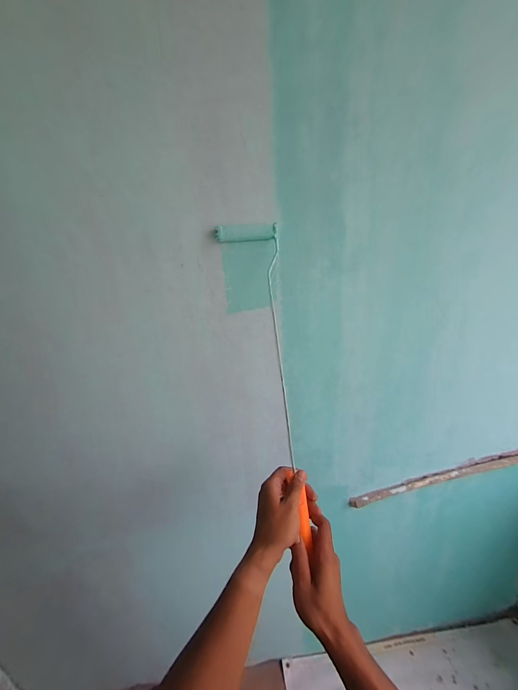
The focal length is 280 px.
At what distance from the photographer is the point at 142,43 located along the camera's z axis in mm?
422

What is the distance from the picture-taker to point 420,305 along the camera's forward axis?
631 millimetres

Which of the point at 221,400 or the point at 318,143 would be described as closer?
the point at 318,143

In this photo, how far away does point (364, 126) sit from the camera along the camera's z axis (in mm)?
497

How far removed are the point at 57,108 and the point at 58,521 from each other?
0.87 m

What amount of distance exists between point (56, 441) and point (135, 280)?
423 mm

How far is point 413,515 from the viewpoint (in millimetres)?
846

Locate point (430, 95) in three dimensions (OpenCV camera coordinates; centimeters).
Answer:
(30.0, -43.8, 48.9)

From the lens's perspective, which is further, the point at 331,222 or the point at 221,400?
the point at 221,400

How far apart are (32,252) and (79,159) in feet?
0.63

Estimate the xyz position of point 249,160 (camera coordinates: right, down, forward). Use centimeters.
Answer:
(-1.7, -32.6, 49.3)

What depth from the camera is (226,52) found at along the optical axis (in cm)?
43.2

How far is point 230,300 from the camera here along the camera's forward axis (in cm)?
58.5

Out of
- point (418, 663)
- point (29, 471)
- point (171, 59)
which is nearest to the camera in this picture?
point (171, 59)

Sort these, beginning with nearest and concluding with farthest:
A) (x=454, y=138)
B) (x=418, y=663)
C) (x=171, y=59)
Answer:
1. (x=171, y=59)
2. (x=454, y=138)
3. (x=418, y=663)

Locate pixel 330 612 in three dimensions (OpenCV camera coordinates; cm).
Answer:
(8.9, 33.1, 34.5)

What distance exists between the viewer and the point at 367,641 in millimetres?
961

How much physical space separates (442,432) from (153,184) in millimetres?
908

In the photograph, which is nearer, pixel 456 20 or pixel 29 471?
pixel 456 20

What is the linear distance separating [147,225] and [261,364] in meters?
0.36

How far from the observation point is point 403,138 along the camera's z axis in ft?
1.68

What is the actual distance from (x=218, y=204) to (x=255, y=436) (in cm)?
52.9

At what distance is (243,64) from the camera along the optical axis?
43.9 cm
